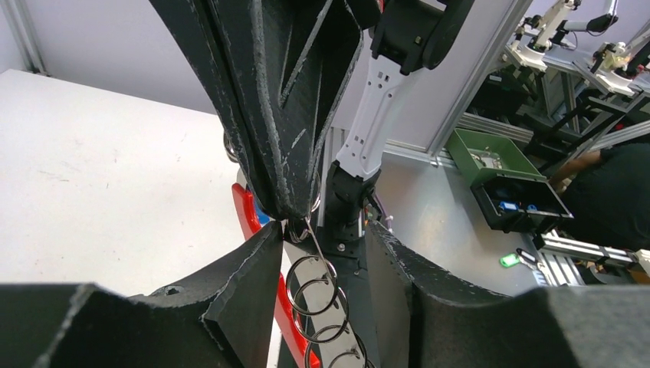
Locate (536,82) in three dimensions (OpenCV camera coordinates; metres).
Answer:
(1.716, -0.868, 2.729)

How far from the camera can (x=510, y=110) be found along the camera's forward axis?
256.0 cm

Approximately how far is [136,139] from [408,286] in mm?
741

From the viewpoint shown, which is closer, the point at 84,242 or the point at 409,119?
the point at 84,242

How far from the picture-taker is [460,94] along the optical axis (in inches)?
30.94

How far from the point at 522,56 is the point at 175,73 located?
169.2 centimetres

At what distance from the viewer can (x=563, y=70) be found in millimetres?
2023

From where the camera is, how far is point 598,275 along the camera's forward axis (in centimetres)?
72.9

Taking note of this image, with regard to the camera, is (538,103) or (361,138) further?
(538,103)

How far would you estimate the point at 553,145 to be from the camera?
1834 millimetres

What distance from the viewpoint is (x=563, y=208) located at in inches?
29.26

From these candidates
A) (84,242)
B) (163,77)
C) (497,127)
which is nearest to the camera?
(84,242)

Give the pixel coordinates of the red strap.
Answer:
(247, 211)

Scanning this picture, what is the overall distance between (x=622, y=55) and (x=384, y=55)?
2189 millimetres

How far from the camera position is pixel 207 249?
0.546m

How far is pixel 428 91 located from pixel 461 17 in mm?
407

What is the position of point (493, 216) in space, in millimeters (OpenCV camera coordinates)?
(363, 65, 733)

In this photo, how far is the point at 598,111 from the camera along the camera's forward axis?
161.2cm

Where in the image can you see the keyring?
(314,301)
